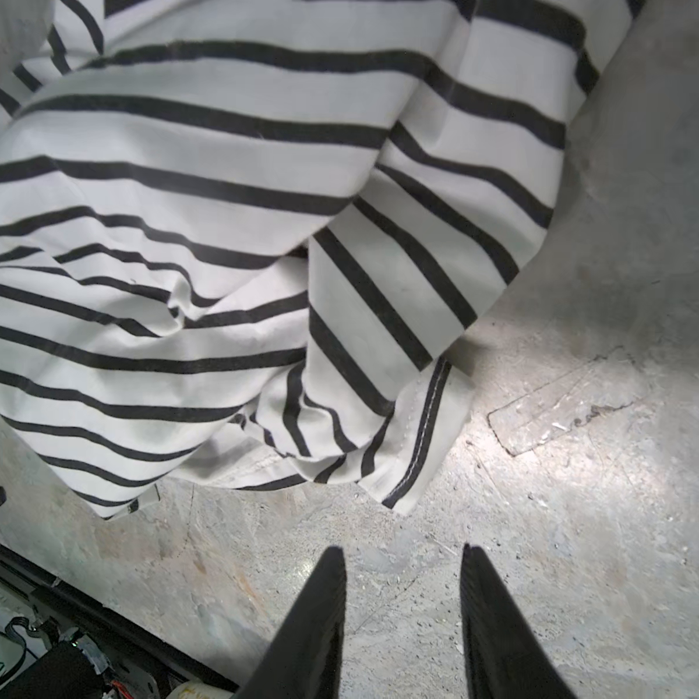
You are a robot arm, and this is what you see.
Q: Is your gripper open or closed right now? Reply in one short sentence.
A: My gripper is open, with a gap between its two fingers.
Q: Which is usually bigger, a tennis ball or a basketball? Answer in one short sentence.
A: A basketball is bigger than a tennis ball.
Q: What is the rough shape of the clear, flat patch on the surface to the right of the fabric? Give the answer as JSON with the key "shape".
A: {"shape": "rectangle"}
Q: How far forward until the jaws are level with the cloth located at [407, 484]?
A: ~5.2 centimetres
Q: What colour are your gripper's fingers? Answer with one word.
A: Black
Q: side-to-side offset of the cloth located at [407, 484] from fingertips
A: right: 0.5 centimetres
